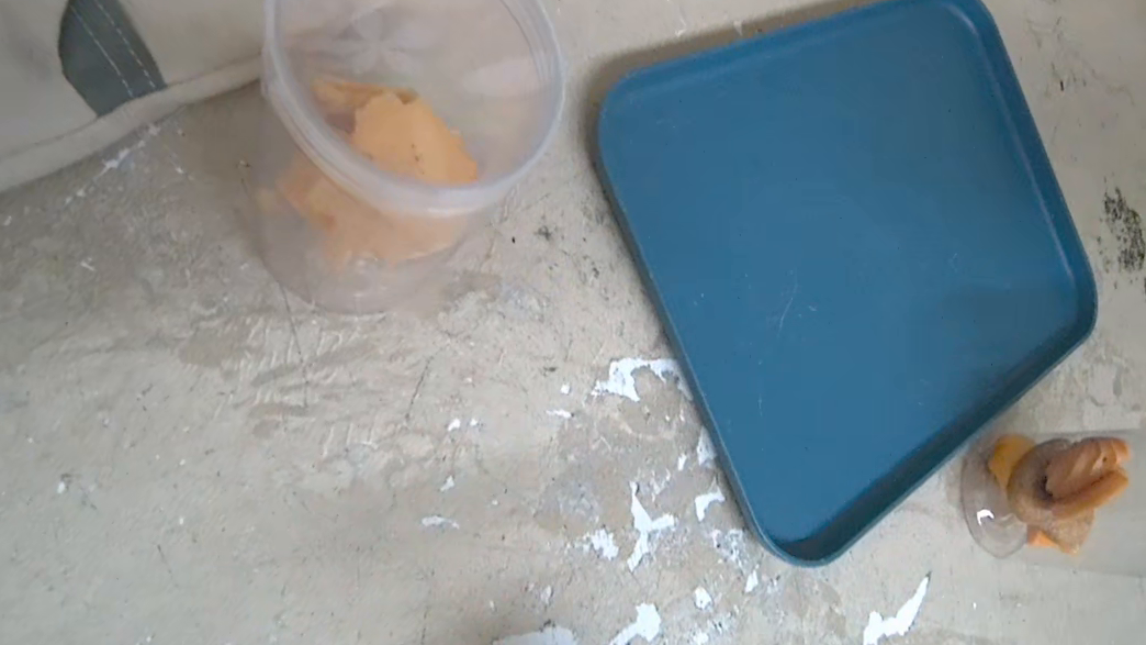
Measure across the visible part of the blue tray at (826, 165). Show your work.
True size: about 22.4 cm
Edges: (771, 33), (944, 460)
Size in the image = sqrt((944 - 771)^2 + (460 - 33)^2) = 461 px
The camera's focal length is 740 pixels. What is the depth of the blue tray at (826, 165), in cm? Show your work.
Depth = focal length * true size / size in the image = 740 * 22.4 / 461 = 36.0 cm
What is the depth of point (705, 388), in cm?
32.1
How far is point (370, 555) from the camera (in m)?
0.249
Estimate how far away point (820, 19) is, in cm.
37.9
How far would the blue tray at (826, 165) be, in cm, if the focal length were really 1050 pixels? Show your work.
Depth = focal length * true size / size in the image = 1050 * 22.4 / 461 = 51.0 cm
